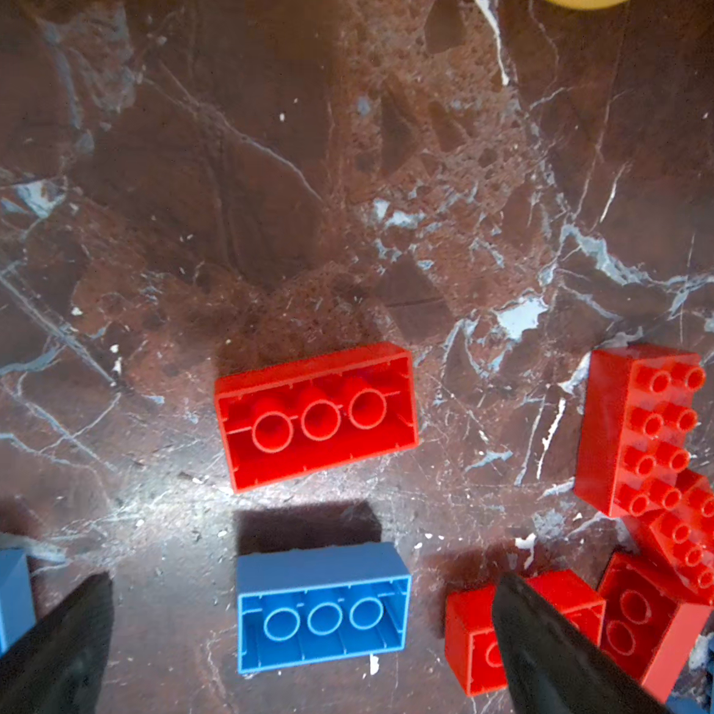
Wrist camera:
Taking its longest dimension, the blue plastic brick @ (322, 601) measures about 6.5 centimeters.
